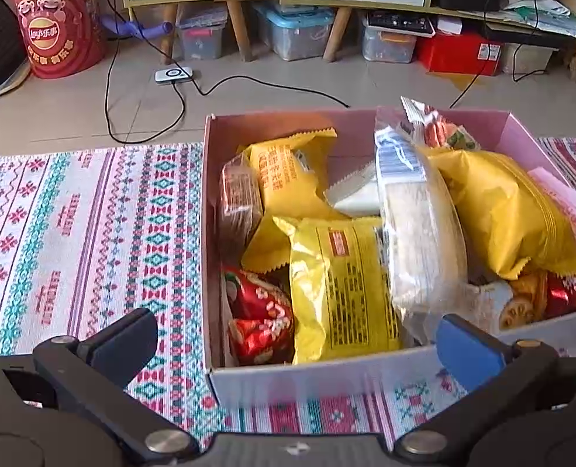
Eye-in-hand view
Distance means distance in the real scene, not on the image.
* **distance between pixel 335,266 and pixel 469,425:** 5.4 inches
* **distance from pixel 456,464 to pixel 89,97:** 45.3 inches
* **pixel 227,30 z-depth:** 43.4 inches
